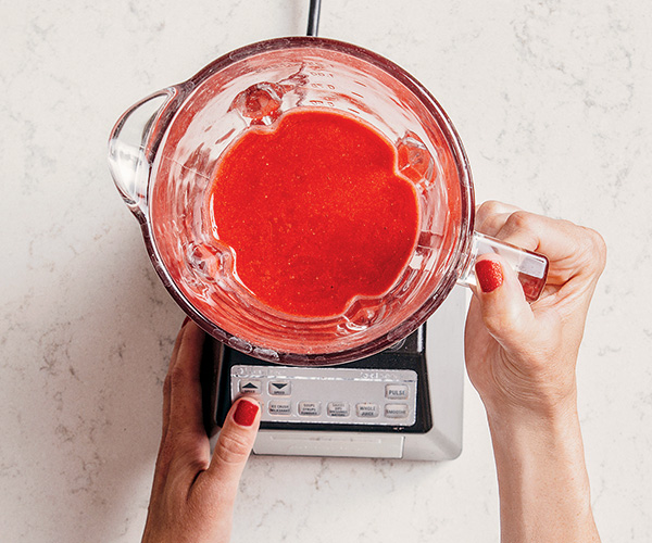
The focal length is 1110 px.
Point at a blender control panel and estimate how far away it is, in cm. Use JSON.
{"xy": [330, 393], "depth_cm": 69.9}
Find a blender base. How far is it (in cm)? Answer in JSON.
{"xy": [353, 396], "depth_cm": 69.9}
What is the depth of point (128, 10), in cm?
78.7
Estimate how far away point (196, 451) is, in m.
0.747
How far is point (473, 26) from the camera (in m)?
0.791
